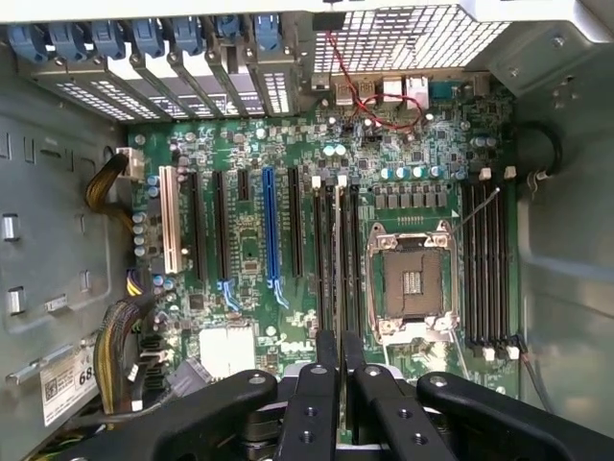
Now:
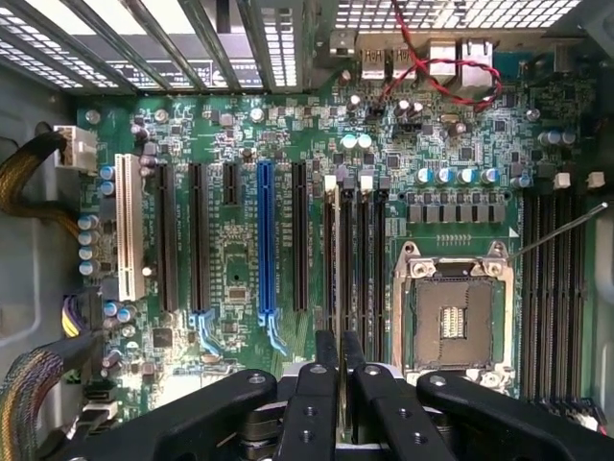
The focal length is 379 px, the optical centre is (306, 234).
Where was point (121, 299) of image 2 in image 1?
[166, 272]
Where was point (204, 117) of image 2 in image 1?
[222, 137]
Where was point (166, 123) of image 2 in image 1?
[194, 142]
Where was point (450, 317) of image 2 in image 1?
[410, 278]
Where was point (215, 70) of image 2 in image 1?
[228, 101]
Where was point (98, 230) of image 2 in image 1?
[146, 222]
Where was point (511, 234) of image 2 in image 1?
[453, 215]
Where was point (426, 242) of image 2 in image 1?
[390, 223]
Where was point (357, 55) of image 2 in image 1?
[332, 88]
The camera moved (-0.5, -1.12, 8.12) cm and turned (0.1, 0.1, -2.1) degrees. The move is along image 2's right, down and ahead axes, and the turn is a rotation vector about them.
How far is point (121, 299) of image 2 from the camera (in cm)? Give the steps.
Match in image 1: (166, 272)
Lens distortion: small
With the camera's turn undone = (166, 272) rotated by (-0.1, -0.1, 2.1) degrees = (164, 268)
Parallax in x = 164 - 121 = 43 px
Pixels from centre = 164 - 306 = -142 px
Depth = (focal length · move right - pixels from centre · move ahead) / parallax = (379 · (-0.5) - (-142) · 8.12) / 43 = (-189.5 - (-1153.04)) / 43 = 963.54 / 43 = 22.4 cm
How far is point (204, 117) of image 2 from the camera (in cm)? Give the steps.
Match in image 1: (222, 137)
Lens distortion: small
With the camera's turn undone = (222, 137) rotated by (-0.1, -0.1, 2.1) degrees = (225, 135)
Parallax in x = 225 - 204 = 21 px
Pixels from centre = 225 - 306 = -81 px
Depth = (focal length · move right - pixels from centre · move ahead) / parallax = (379 · (-0.5) - (-81) · 8.12) / 21 = (-189.5 - (-657.72)) / 21 = 468.22 / 21 = 22.3 cm
